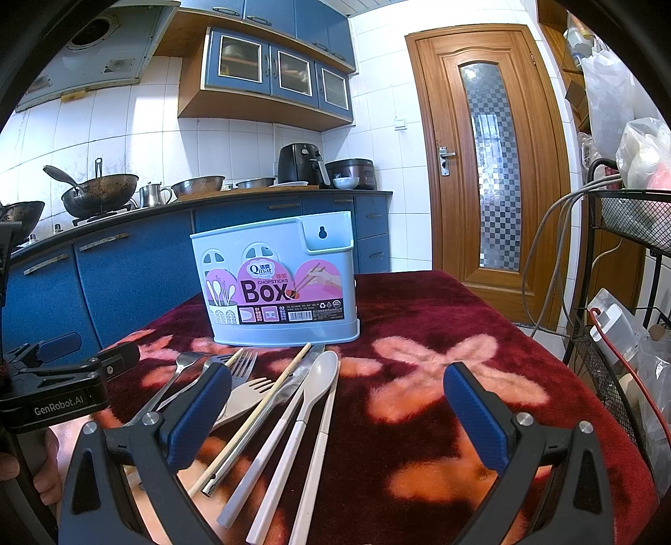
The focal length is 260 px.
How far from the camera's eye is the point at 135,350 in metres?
0.14

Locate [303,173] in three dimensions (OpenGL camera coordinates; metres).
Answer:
(-0.170, 0.613, -1.229)

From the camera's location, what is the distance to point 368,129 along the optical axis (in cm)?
149.4

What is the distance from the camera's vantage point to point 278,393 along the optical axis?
186mm

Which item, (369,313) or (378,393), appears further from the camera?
(369,313)

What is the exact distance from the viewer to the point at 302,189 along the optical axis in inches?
38.39

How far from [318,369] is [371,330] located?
0.12 m

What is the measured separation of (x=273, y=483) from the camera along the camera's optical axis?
4.35 inches

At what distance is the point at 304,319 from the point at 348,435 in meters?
0.15

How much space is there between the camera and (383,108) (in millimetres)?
1374

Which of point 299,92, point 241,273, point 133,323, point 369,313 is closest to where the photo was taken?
point 241,273

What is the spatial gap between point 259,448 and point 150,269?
2.172 feet

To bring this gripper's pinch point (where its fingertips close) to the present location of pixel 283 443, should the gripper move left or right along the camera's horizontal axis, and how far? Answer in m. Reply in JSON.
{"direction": "left", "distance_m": 0.035}

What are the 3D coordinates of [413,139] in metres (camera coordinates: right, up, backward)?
(0.482, 0.949, -1.352)

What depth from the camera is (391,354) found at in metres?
0.25

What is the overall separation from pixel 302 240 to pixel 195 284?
601 mm

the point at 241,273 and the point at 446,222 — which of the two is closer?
the point at 241,273

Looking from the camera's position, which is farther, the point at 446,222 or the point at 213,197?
the point at 446,222

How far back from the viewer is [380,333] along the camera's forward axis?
29.5 cm

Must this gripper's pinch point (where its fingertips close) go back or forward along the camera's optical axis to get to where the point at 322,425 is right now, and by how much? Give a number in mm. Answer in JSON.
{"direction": "forward", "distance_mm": 25}

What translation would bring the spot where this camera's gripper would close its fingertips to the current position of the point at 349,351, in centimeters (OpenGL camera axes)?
(1.3, -2.7, -13.7)

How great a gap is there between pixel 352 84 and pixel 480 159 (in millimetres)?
1052

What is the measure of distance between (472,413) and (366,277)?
0.46 meters

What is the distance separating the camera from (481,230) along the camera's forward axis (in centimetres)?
129.9

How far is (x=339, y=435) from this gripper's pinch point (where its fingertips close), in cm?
5.9

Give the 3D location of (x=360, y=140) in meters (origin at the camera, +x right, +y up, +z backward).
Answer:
(0.170, 1.047, -1.556)

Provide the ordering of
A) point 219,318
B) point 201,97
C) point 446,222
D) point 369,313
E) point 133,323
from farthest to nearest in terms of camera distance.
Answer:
point 446,222 > point 201,97 > point 133,323 > point 369,313 > point 219,318
